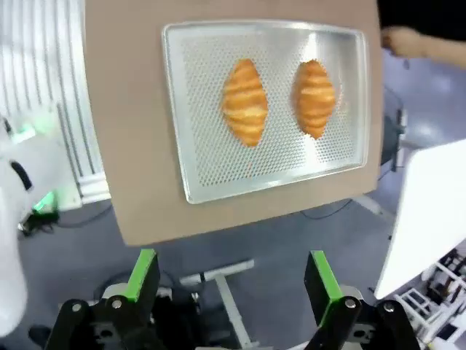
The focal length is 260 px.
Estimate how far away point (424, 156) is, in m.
0.649
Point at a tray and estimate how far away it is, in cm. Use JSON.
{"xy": [196, 110], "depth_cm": 41.9}
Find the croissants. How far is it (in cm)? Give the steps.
Pixel: (245, 100)
Opposite edges: (245, 58), (245, 146)
Span in pixels = 146 − 58 = 88 px
Real span ≈ 14.5 cm
Depth = focal length × real span / span in pixels = 260 × 14.5 / 88 = 42.8 cm
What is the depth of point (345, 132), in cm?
52.3
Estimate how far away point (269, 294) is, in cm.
193.1
